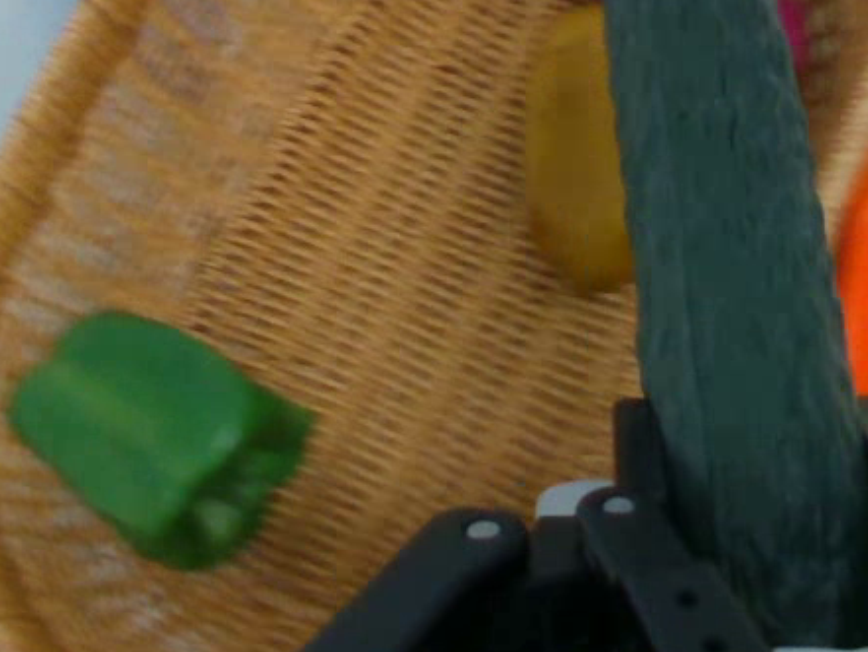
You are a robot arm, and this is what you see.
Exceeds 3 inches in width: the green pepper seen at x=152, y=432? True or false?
false

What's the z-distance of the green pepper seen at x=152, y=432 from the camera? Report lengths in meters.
Approximately 0.357 meters.

